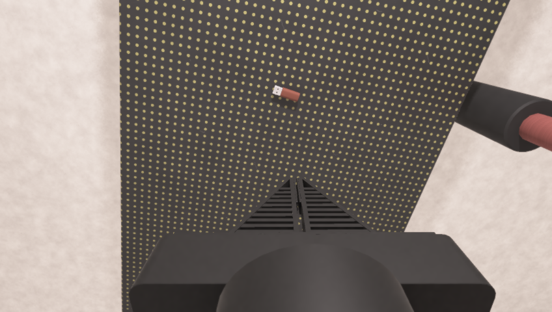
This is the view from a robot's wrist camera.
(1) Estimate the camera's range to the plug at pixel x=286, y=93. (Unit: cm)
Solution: 43.8 cm.
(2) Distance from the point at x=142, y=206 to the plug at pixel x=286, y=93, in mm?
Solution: 320 mm.
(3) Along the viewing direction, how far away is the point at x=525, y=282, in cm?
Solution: 190.9 cm.
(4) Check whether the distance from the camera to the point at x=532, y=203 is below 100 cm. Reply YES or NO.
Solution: NO.
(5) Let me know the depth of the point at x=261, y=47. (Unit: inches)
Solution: 16.5 in.
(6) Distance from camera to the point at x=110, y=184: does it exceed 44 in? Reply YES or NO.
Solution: YES.
